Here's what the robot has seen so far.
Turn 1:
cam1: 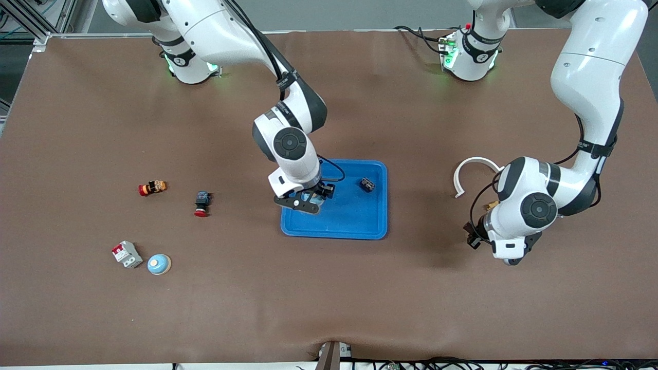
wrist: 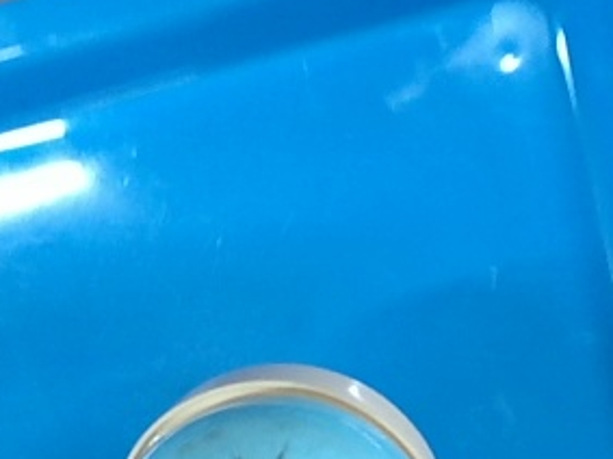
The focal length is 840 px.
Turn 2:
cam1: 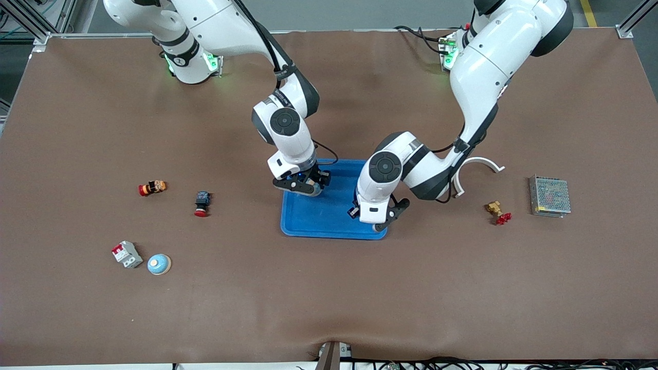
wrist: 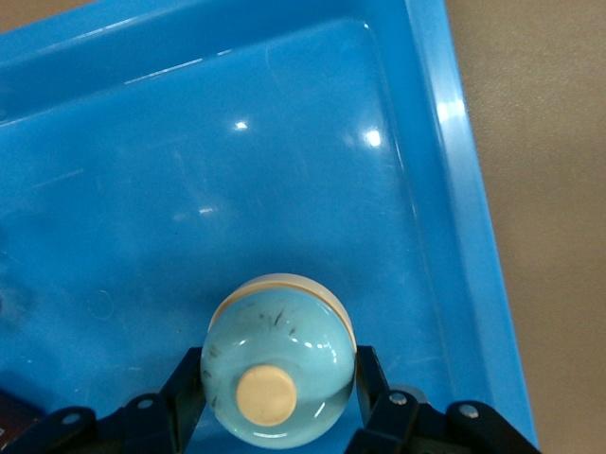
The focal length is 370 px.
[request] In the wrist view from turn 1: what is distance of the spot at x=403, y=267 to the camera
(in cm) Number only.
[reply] 21.7
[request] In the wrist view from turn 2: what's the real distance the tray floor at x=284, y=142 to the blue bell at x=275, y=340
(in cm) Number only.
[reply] 9.9
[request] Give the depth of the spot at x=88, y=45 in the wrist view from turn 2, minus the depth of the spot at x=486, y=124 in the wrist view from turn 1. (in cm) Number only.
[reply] -5.2
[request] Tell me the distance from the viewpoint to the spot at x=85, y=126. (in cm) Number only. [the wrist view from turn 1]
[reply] 22.2
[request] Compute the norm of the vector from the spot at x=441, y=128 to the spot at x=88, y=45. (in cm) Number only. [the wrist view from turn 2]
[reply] 15.4
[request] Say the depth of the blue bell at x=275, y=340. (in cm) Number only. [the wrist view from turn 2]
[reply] 12.0
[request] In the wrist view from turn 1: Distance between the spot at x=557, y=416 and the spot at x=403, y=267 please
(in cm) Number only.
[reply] 5.7
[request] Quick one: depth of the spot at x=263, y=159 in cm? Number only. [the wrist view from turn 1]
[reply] 21.8
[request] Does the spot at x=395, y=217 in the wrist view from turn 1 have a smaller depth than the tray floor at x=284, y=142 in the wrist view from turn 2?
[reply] no
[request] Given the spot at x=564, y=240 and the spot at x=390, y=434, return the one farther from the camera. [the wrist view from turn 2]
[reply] spot at x=564, y=240
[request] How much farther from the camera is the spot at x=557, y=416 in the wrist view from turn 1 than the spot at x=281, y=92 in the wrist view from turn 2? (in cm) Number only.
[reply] 4.0
